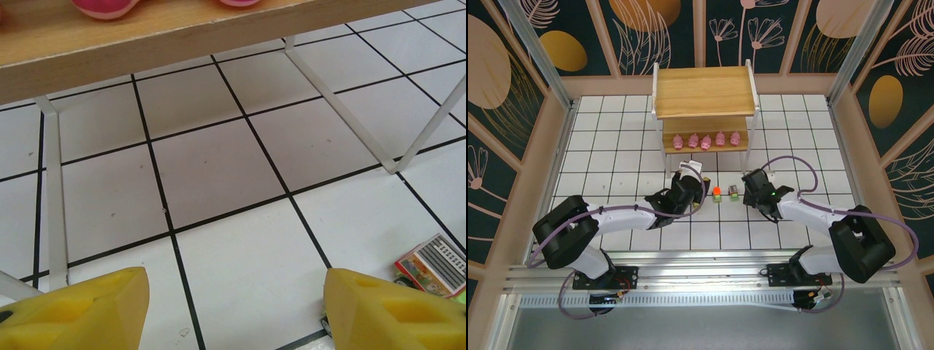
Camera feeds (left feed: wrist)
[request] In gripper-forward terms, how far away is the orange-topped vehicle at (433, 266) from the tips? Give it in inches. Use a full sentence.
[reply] Along the tool axis, the orange-topped vehicle at (433, 266) sits beyond the tool tip by 2.3 inches.
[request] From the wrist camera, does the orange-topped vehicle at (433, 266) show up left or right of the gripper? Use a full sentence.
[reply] Compared with the jaws, the orange-topped vehicle at (433, 266) is off to the right.
